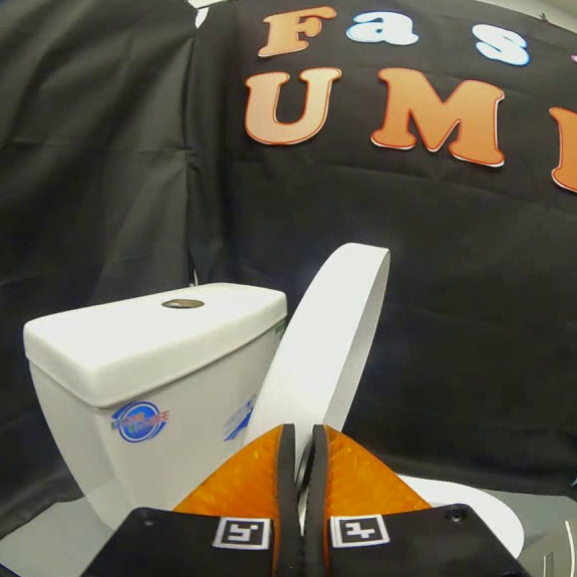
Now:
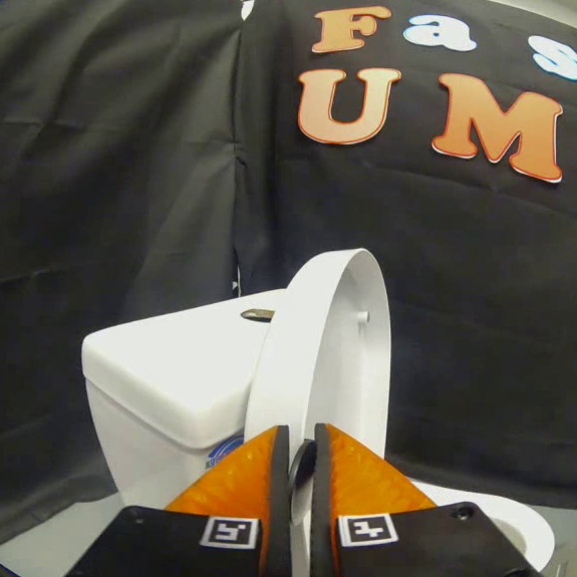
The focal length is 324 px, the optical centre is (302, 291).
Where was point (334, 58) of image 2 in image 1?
[279, 61]
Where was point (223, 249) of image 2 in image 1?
[178, 252]
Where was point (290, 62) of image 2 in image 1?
[239, 68]
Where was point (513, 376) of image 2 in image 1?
[471, 362]
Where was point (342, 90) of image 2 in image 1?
[286, 92]
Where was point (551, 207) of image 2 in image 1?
[495, 191]
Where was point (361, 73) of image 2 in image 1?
[304, 74]
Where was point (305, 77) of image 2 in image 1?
[251, 82]
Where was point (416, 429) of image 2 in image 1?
[378, 419]
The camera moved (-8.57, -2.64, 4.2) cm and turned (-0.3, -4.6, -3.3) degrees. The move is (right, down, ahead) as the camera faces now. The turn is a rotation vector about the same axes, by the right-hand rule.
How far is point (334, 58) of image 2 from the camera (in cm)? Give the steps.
Match in image 1: (279, 61)
Lens distortion: too large to triangulate
Estimated depth: about 101.0 cm
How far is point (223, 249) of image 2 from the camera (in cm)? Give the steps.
Match in image 1: (178, 252)
Lens distortion: too large to triangulate
Estimated depth: about 134.8 cm
